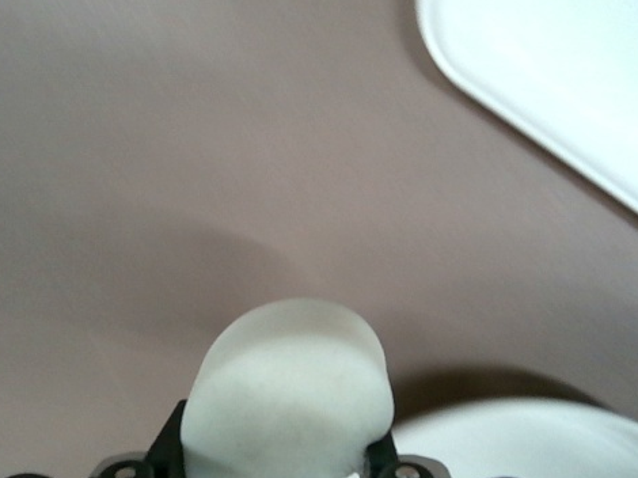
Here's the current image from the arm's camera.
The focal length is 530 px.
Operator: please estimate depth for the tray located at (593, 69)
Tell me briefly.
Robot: Depth: 19.5 centimetres.
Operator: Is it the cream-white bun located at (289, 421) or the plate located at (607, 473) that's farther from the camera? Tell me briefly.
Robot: Probably the plate.
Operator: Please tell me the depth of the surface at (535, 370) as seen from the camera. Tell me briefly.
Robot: Around 22.4 centimetres.
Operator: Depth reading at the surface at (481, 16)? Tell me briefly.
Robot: 19.2 centimetres or so.
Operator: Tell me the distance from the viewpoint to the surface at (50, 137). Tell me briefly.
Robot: Close to 20.8 centimetres.
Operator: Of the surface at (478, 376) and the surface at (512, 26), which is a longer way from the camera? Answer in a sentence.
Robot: The surface at (478, 376) is deeper.
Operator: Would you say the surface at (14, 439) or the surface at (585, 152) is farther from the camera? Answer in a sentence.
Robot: I'd go with the surface at (14, 439).
